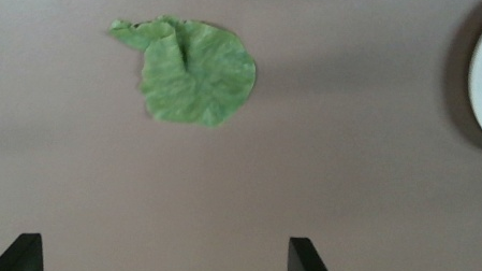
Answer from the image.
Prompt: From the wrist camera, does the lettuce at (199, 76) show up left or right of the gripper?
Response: Right.

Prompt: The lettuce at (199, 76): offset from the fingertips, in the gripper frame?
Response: 1.7 centimeters right, then 6.3 centimeters up, then 25.8 centimeters forward.

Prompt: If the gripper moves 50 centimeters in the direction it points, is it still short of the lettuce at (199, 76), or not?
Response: No.

